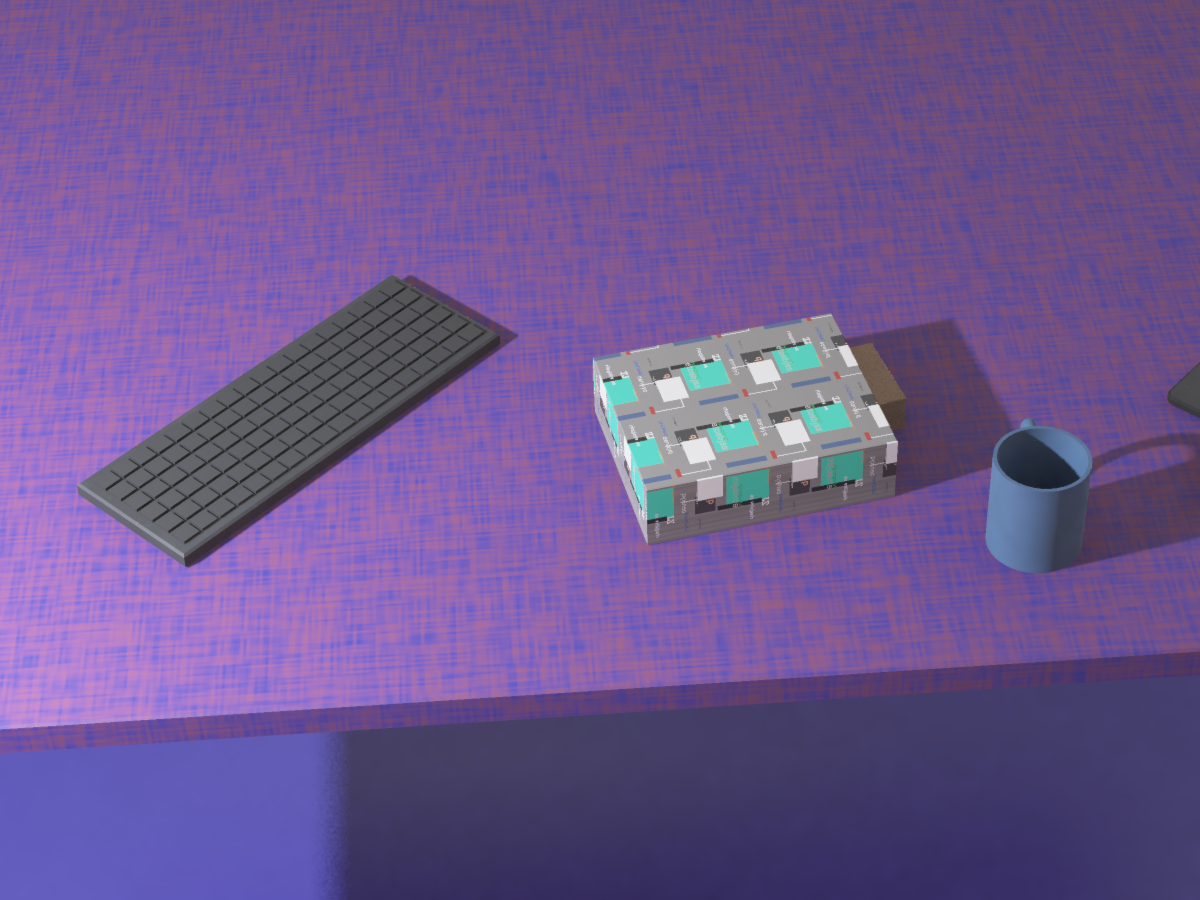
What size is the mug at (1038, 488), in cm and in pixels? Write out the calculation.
Real span ≈ 11.3 cm
Endpoints: (1028, 572), (1046, 426)
Span in the image = √((1046 - 1028)² + (572 - 426)²) = 147 px
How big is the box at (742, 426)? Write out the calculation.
Real span ≈ 21.4 cm
Endpoints: (612, 452), (876, 400)
Span in the image = √((876 - 612)² + (452 - 400)²) = 269 px
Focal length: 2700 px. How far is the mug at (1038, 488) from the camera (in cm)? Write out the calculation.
Distance from the camera = focal length · real span / span in the image = 2700 · 11.3 / 147 = 207.6 cm
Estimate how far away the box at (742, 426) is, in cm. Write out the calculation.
Distance from the camera = focal length · real span / span in the image = 2700 · 21.4 / 269 = 214.8 cm
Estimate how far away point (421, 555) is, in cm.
212.0
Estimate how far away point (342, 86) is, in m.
2.611
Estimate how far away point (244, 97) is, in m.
2.602
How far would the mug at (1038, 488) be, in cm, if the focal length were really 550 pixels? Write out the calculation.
Distance from the camera = focal length · real span / span in the image = 550 · 11.3 / 147 = 42.3 cm
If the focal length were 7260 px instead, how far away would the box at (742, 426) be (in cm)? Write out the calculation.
Distance from the camera = focal length · real span / span in the image = 7260 · 21.4 / 269 = 577.6 cm
